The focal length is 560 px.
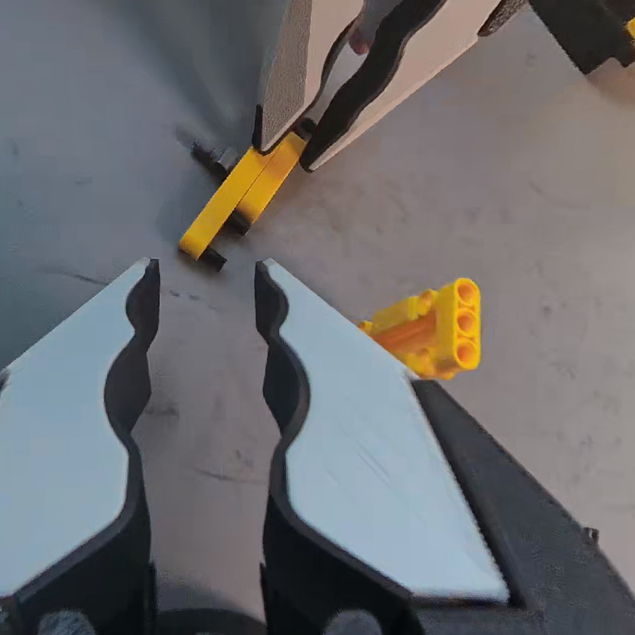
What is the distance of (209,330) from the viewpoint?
17.3 centimetres

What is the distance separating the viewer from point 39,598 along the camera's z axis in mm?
58

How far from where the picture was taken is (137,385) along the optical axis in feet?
0.328

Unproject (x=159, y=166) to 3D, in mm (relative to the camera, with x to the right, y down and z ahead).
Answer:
(-56, -51, 180)

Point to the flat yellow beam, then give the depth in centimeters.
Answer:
[240, 195], 18.0 centimeters

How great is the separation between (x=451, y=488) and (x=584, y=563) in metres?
0.016

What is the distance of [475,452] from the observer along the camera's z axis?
87 millimetres

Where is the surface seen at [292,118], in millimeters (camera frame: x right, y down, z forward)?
(-11, -62, 176)

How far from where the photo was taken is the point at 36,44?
0.170m

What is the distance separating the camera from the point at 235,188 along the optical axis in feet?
0.591

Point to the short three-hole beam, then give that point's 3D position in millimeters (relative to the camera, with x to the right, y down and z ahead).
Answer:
(434,336), at (27, 5, 154)

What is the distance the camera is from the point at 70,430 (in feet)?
0.255

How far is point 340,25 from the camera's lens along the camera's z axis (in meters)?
0.161
